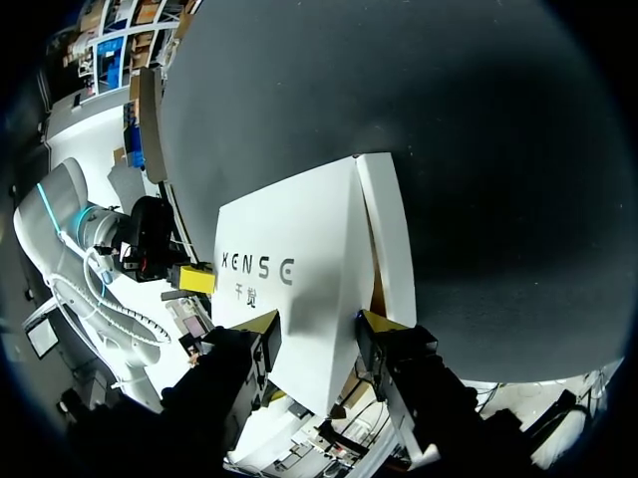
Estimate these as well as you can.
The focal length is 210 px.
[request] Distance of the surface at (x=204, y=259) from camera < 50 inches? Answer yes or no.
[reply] yes
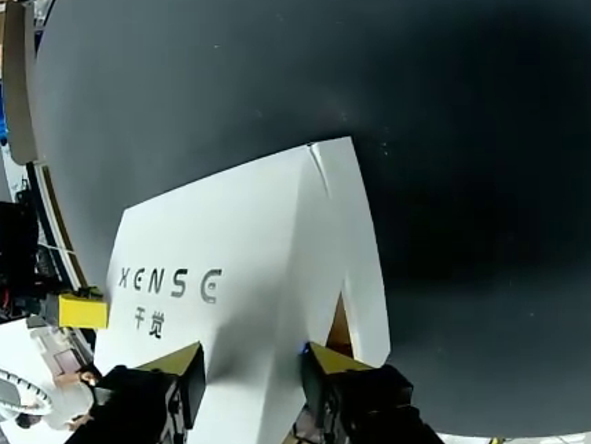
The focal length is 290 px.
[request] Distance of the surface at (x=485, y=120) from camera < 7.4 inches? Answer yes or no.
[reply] yes
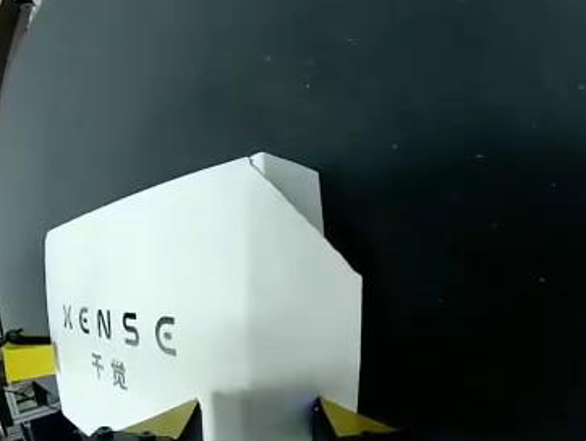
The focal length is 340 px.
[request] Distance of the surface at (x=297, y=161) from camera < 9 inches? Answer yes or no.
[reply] yes
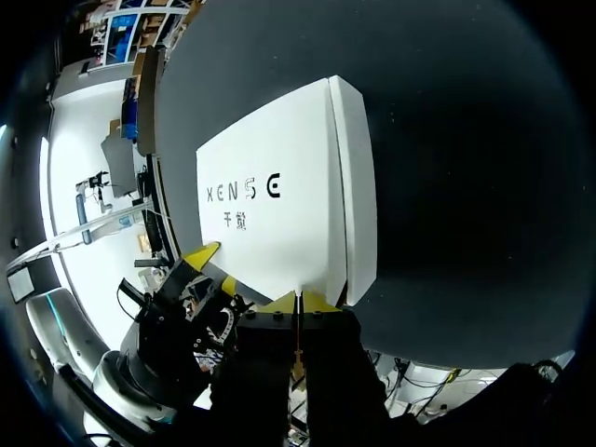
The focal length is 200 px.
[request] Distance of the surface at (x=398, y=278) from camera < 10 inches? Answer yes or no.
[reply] yes
